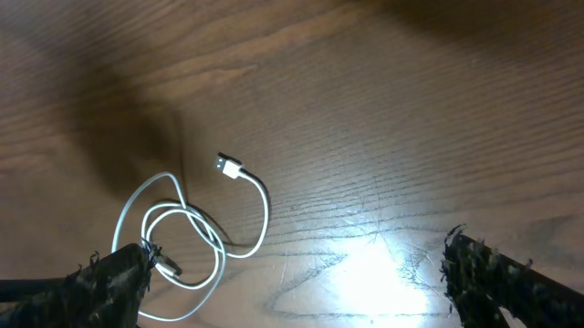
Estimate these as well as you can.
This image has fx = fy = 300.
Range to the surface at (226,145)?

0.278 metres.

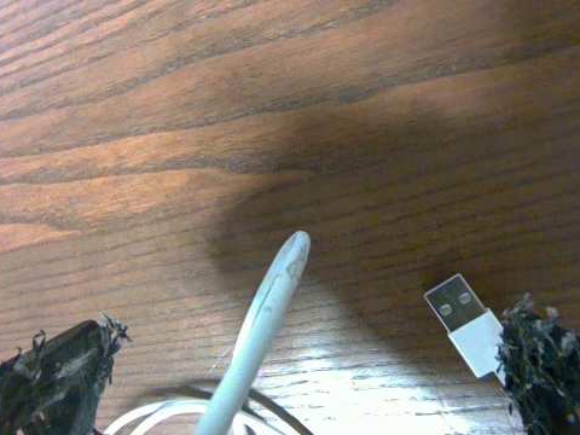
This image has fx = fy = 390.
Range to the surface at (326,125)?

0.127 metres.

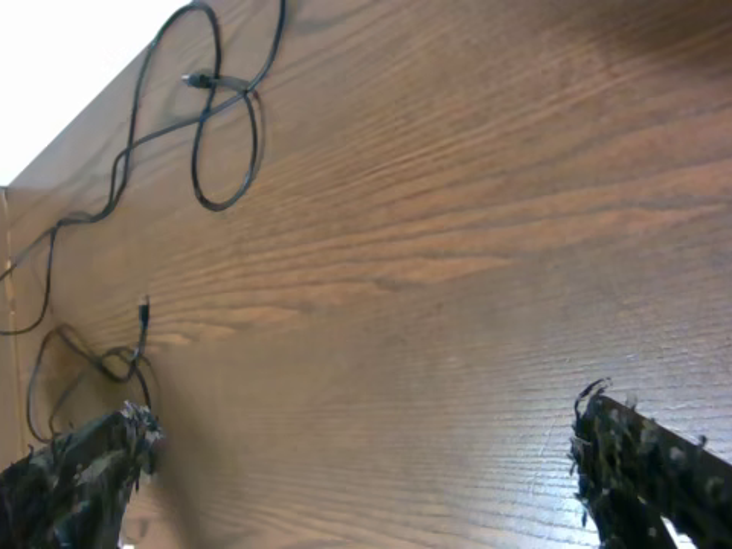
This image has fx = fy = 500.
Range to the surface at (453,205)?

0.329 metres.

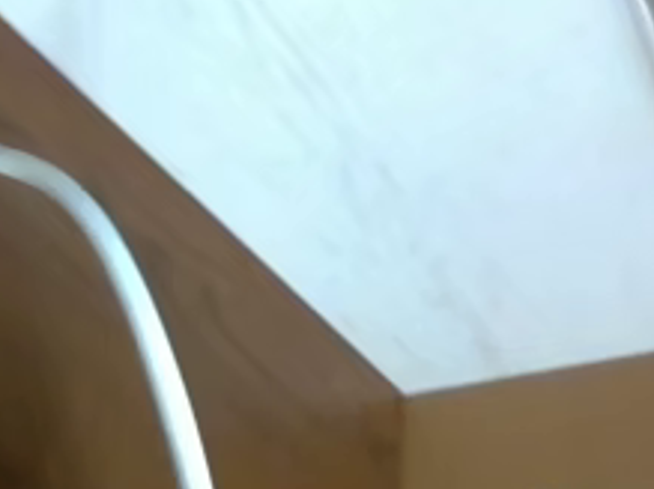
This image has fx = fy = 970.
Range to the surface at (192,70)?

0.674 metres.

